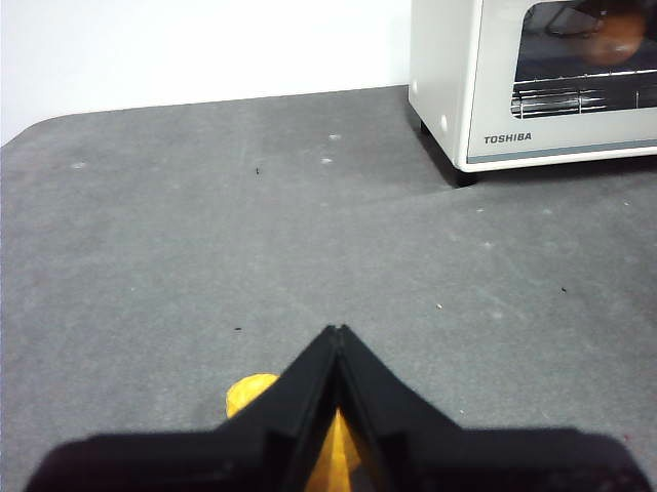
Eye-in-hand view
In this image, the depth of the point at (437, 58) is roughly 43.5cm.
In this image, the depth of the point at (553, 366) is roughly 26.0cm.
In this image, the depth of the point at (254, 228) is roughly 40.0cm.
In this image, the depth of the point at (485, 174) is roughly 45.5cm.
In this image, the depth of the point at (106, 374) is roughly 27.4cm.
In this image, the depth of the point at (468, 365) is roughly 26.3cm.
